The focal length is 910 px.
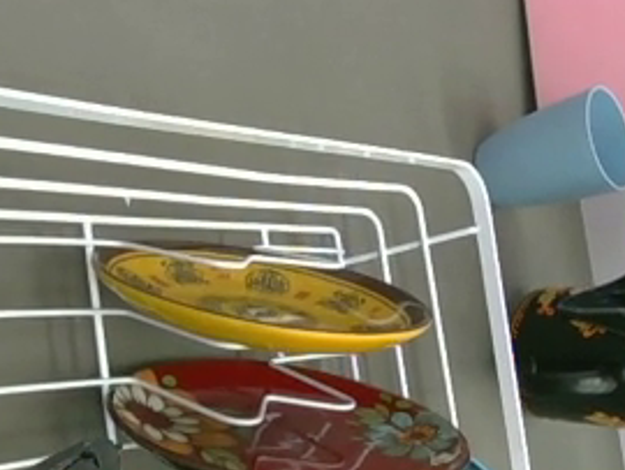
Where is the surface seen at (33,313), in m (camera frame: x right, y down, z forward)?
(-0.120, 0.035, 0.397)

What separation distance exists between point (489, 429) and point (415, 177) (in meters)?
0.191

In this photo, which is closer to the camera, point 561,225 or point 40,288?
point 40,288

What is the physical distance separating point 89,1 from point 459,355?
0.340 m

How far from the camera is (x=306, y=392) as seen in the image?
43.5 centimetres

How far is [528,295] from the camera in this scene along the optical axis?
2.244 feet

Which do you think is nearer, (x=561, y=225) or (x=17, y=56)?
(x=17, y=56)

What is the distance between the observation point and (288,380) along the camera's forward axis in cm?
44.7

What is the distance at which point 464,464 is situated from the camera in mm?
369

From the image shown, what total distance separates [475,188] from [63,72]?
215mm

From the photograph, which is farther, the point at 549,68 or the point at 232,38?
the point at 549,68

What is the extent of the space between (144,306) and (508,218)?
0.429 m

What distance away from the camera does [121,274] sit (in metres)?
0.389

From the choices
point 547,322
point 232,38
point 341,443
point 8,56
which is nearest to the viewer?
point 341,443

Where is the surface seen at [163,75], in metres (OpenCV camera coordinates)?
(-0.077, -0.082, 0.491)

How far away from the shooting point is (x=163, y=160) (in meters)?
0.472

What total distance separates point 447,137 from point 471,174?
212 millimetres

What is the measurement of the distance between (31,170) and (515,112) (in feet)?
1.561

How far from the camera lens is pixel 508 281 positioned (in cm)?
71.2

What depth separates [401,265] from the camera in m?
0.612

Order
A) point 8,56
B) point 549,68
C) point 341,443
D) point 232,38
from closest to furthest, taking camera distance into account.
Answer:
point 341,443, point 8,56, point 232,38, point 549,68

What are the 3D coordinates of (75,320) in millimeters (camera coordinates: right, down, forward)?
(-107, 39, 416)

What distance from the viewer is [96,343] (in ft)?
1.374
